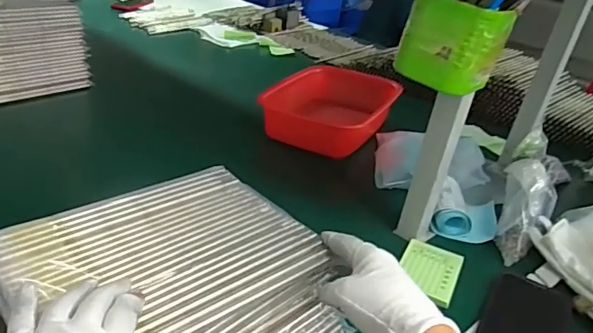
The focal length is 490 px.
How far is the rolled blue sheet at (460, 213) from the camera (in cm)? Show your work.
Opposite edges: (436, 206), (496, 226)
Physical size: about 9.0 cm
Size in pixels = sqrt((496 - 436)^2 + (226 - 206)^2) = 63 px
Distance from the camera = focal length * physical size / size in pixels = 490 * 9.0 / 63 = 70.0 cm
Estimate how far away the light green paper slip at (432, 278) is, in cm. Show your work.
Opposite edges: (399, 260), (457, 281)
Physical size: about 7.4 cm
Size in pixels = sqrt((457 - 399)^2 + (281 - 260)^2) = 62 px
Distance from the camera = focal length * physical size / size in pixels = 490 * 7.4 / 62 = 58.5 cm
